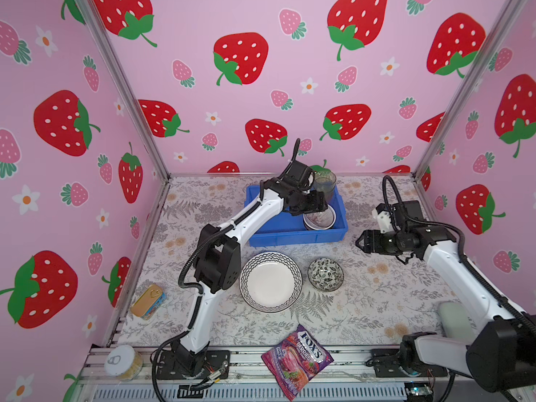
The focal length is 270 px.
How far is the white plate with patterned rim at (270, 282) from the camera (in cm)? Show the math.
Real size: about 20.1 cm
Edge pixels: (270, 251), (270, 312)
Apparent size = 312 - 251 = 61 px
Distance from the camera = focal length * real size / apparent size = 270 * 20.1 / 61 = 89.0 cm
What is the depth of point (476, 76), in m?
0.888
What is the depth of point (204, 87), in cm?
95.6
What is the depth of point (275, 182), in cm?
70.0
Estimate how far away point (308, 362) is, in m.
0.743
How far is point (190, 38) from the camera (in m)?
0.833
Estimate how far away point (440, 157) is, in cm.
112.1
